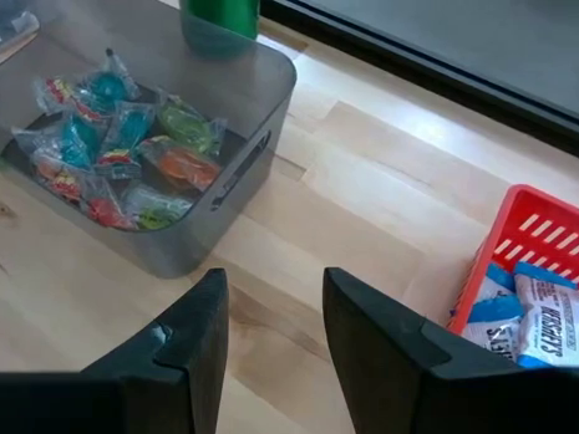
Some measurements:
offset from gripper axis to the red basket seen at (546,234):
Right by 15.7 cm and down by 3.1 cm.
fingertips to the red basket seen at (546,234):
19.6 cm.
